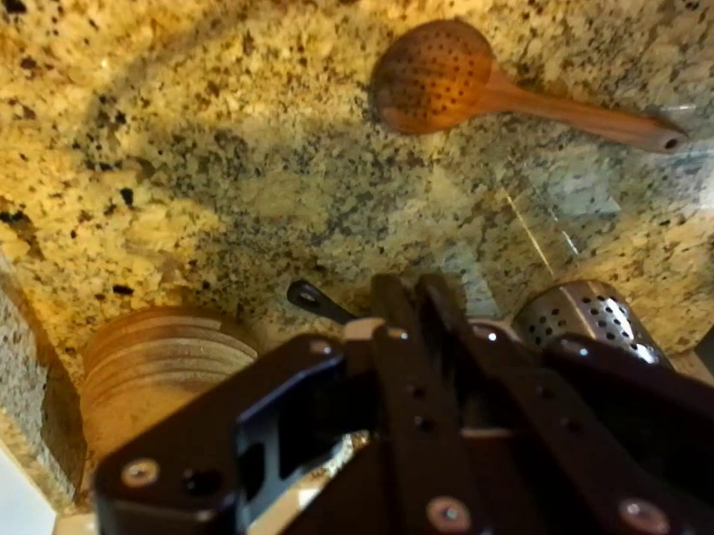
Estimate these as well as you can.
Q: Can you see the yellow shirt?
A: No
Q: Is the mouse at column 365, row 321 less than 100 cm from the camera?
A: Not found
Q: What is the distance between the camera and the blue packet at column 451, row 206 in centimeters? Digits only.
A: Not in the image
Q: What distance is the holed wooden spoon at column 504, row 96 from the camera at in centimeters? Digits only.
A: 40.2
